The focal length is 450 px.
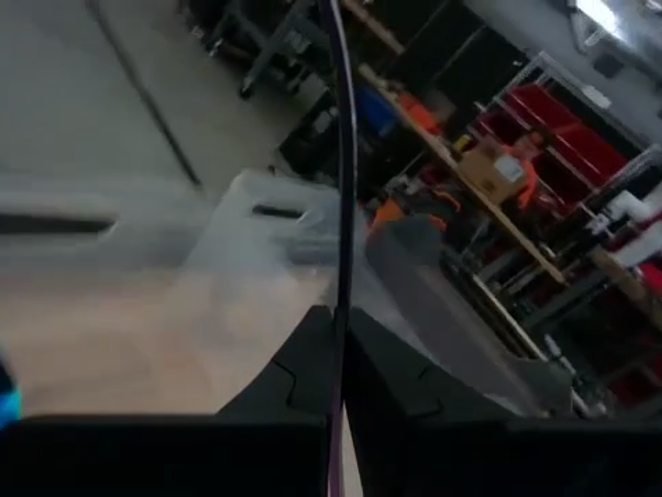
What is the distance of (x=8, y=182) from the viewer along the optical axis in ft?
0.525

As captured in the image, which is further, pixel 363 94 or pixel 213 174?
pixel 363 94

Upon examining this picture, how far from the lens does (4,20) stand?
1868 millimetres

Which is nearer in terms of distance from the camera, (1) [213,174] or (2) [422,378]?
(2) [422,378]

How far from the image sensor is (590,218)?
7.398 feet

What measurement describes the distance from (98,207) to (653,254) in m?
2.471

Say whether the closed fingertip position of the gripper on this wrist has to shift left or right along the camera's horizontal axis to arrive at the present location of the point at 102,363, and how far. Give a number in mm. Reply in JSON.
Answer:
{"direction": "left", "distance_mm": 101}

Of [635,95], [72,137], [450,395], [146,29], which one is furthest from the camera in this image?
[635,95]

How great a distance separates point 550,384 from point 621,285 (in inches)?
80.32

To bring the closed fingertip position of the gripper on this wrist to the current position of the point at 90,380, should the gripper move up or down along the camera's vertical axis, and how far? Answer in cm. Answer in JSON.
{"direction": "down", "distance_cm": 3.4}

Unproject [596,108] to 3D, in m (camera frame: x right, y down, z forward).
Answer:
(2.214, -1.172, 3.885)

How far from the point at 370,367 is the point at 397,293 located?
0.866 feet

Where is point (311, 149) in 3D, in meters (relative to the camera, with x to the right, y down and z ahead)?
(-0.139, -0.658, 2.989)

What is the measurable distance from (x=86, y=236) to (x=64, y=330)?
0.045 m

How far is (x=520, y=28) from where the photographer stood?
4.301m

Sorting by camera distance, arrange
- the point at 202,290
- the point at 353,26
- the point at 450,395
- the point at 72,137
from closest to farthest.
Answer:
the point at 450,395 → the point at 202,290 → the point at 72,137 → the point at 353,26

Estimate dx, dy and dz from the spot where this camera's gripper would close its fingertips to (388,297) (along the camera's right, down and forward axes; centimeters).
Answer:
(4.0, 1.6, 22.7)

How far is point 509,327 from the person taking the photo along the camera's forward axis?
2.152ft

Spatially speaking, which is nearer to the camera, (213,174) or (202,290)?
(202,290)

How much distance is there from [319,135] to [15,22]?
173.1cm

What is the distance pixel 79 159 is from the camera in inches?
63.22

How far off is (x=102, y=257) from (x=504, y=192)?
255.4cm

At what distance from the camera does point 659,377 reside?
2.963 m

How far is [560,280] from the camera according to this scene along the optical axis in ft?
7.753

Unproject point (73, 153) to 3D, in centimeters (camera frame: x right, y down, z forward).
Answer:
(-96.5, -35.5, 160.4)

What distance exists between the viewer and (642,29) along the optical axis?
3.925 m

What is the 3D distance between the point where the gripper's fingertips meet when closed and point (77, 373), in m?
0.128
